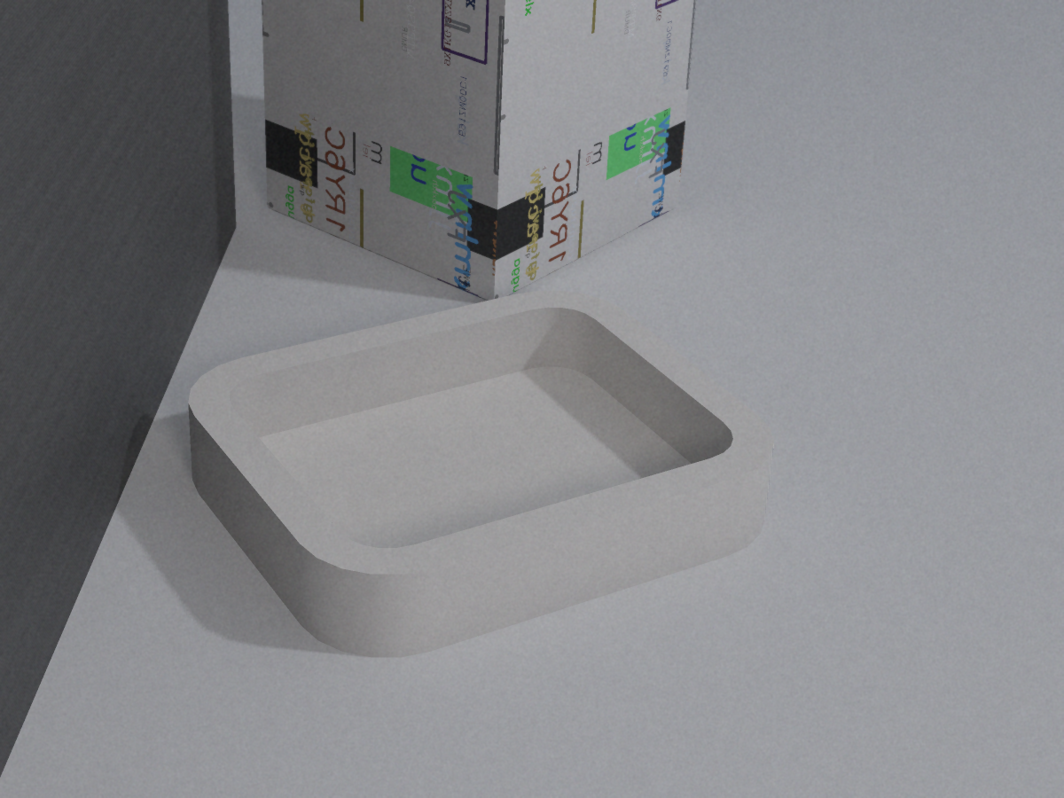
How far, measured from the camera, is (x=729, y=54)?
0.57 m

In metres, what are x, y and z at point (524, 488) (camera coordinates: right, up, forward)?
(-0.001, -0.016, 0.360)

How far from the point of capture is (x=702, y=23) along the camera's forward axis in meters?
0.59

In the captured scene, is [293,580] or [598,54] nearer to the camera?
[293,580]

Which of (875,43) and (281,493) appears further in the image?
(875,43)

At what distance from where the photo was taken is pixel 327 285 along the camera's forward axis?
433 millimetres

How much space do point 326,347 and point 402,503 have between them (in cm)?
3.9

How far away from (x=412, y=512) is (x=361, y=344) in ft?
0.13

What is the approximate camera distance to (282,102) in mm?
447

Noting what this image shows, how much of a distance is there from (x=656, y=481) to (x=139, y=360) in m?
0.10

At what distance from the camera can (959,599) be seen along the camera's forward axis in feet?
1.12

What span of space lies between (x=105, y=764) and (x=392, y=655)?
5.0 cm

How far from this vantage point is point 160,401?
386 millimetres

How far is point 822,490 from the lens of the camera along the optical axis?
369 mm

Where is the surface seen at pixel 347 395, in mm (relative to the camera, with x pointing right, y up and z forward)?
(-35, 1, 377)

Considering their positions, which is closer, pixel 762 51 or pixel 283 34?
pixel 283 34

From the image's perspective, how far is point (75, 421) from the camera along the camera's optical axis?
0.32m
